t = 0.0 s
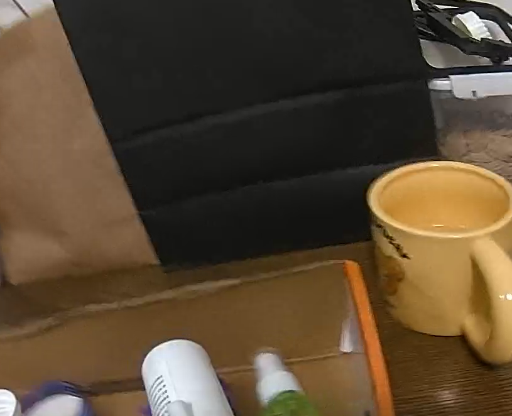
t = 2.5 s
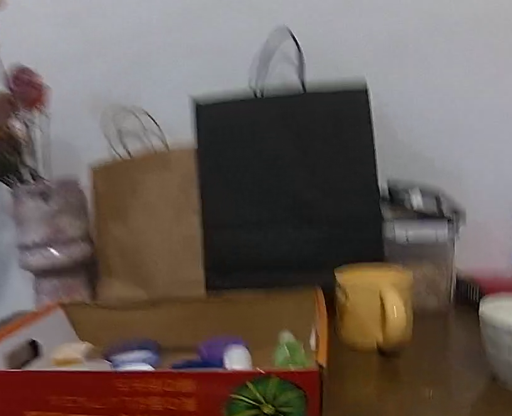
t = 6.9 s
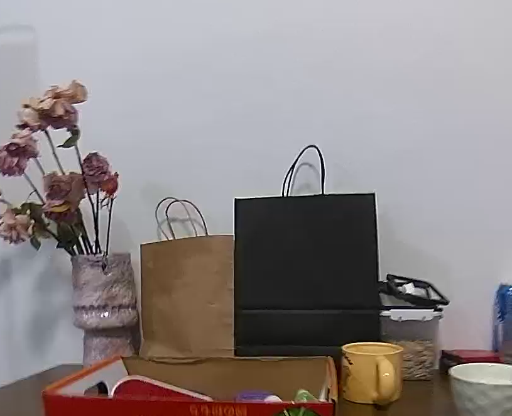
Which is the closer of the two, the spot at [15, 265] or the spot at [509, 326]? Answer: spot at [509, 326]
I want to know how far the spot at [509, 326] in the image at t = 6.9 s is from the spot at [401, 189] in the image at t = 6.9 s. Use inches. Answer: 13
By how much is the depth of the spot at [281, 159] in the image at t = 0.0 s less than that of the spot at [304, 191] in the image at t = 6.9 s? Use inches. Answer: 22
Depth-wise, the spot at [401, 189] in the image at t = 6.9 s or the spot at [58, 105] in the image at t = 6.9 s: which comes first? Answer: spot at [58, 105] in the image at t = 6.9 s
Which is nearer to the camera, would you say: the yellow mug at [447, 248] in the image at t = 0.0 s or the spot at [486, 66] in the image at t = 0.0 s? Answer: yellow mug at [447, 248] in the image at t = 0.0 s
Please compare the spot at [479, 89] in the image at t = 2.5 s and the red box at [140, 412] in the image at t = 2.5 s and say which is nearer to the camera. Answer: red box at [140, 412] in the image at t = 2.5 s
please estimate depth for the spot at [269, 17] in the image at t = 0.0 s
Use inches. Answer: 12
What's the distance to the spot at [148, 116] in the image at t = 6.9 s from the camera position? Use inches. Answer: 39
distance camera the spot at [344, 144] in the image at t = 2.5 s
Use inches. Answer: 25
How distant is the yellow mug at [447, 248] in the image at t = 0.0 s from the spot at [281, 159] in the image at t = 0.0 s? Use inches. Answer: 6
